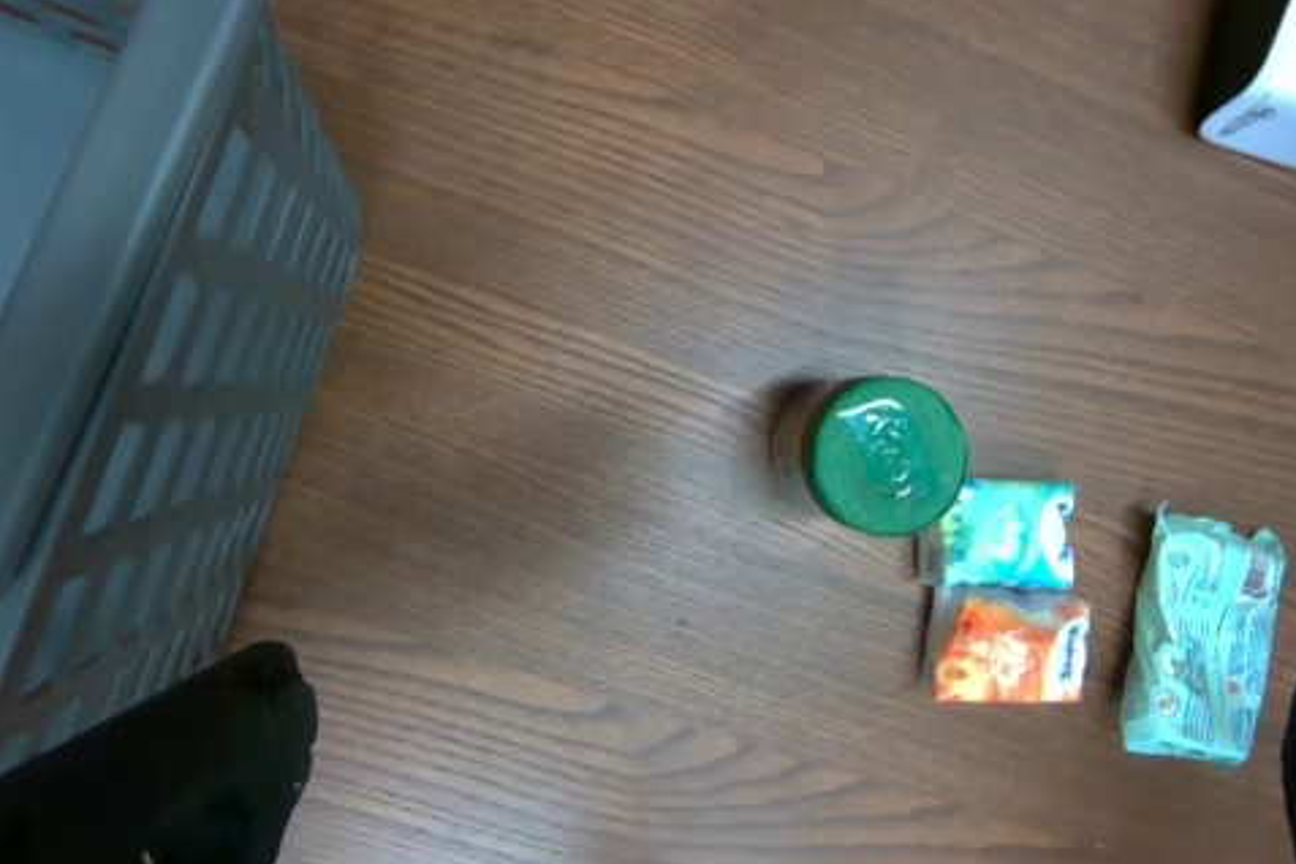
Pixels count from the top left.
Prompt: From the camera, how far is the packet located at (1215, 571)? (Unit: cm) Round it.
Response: 45 centimeters.

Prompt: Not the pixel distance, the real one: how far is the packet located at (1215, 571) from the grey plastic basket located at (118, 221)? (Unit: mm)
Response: 476 millimeters.

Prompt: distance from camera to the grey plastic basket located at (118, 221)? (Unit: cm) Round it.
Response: 14 centimeters.

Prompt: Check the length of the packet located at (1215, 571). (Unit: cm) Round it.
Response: 12 centimeters.

